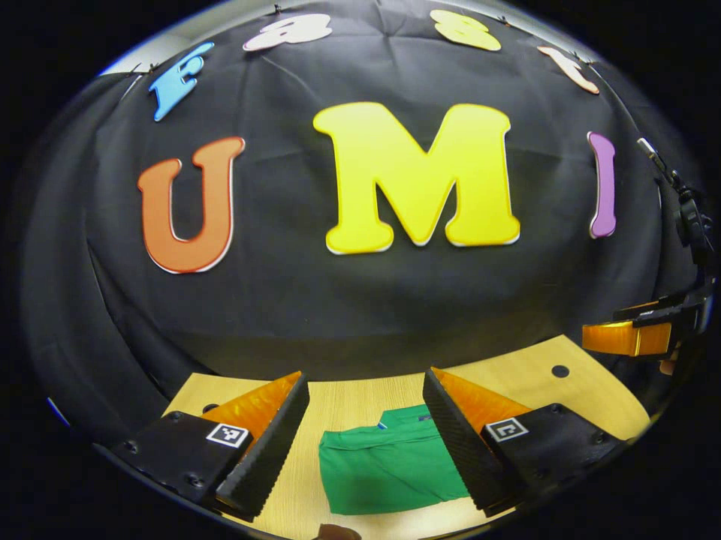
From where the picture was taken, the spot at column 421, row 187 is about 13.9 inches away.
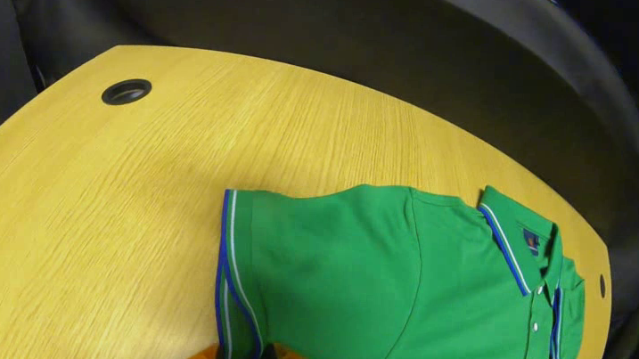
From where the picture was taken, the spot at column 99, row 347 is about 3.3 inches away.
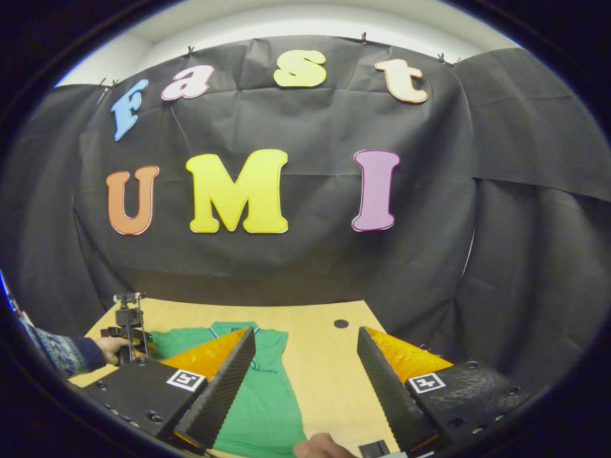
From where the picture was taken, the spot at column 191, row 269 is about 27.4 inches away.
